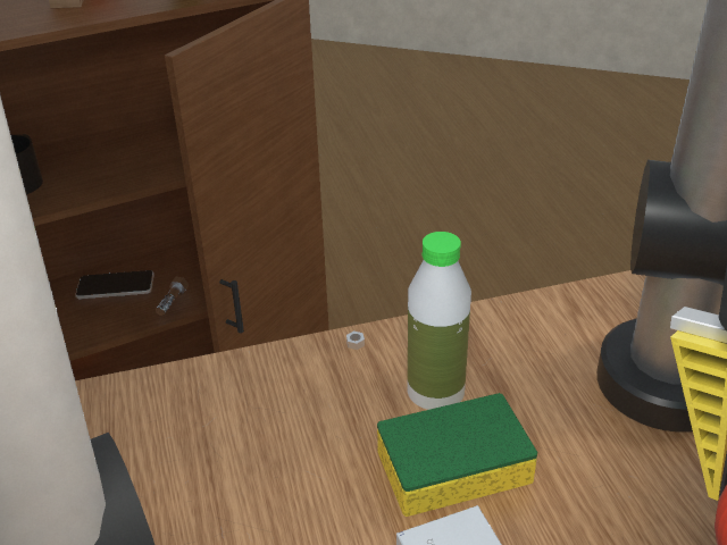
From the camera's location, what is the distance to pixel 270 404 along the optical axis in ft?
2.531

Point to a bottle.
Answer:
(439, 325)

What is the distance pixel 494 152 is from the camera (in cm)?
286.3

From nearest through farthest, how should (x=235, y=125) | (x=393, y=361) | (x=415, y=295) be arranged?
(x=415, y=295) < (x=393, y=361) < (x=235, y=125)

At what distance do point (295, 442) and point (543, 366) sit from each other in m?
0.240

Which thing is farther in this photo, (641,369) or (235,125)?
(235,125)

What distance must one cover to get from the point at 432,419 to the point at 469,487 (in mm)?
63

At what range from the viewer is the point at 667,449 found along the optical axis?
719 mm

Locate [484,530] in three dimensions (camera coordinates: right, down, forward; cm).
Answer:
(8.8, 18.7, 62.8)

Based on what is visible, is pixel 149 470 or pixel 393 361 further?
pixel 393 361

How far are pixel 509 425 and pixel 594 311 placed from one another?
0.720 feet

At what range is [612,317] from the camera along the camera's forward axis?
0.857 meters

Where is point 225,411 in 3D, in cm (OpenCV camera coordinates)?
(-12.1, 12.2, 76.6)

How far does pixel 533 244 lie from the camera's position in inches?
95.93

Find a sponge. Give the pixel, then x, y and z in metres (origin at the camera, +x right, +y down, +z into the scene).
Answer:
(454, 453), at (0.071, 0.140, 0.674)

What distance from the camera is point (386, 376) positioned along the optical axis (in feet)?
2.615

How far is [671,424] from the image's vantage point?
28.51 inches

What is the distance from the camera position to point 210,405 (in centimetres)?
77.2

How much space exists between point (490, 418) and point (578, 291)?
9.60 inches
